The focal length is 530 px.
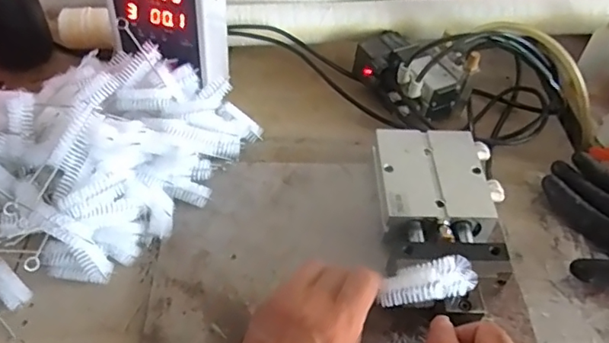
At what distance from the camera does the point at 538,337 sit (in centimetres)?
44.7

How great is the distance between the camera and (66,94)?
0.497 meters

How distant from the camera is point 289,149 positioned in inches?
22.92

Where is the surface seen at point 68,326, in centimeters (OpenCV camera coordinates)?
(-19.4, 12.7, 43.6)

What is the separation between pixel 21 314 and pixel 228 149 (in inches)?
8.82

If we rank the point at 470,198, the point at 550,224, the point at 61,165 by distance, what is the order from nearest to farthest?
the point at 61,165 → the point at 470,198 → the point at 550,224

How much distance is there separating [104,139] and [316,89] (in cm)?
29.5

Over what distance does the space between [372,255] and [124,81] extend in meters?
0.285

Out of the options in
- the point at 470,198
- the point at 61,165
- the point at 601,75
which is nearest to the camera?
the point at 61,165

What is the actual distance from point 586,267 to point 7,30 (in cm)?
66.9

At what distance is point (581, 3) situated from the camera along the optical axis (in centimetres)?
63.2

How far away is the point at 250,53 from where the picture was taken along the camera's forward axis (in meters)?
0.707

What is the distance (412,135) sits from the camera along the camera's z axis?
0.538 m

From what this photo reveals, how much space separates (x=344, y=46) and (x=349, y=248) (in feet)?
1.087

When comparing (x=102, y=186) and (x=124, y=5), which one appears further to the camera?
(x=124, y=5)

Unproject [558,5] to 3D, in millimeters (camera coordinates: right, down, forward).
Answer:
(302, -197, 633)

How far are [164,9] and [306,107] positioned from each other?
19.4 centimetres

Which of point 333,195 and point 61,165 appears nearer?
point 61,165

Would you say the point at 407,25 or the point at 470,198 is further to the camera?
the point at 407,25

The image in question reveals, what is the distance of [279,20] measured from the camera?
0.644 meters

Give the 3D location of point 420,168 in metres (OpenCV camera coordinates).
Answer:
(0.110, -0.003, 0.505)

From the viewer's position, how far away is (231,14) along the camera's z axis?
65.1 centimetres

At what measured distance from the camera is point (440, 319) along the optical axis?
0.394 metres
